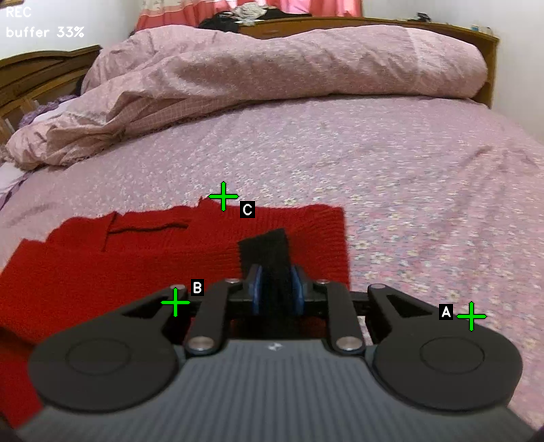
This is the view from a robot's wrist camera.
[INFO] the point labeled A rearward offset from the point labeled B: 2.2 in.
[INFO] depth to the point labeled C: 11.7 in.
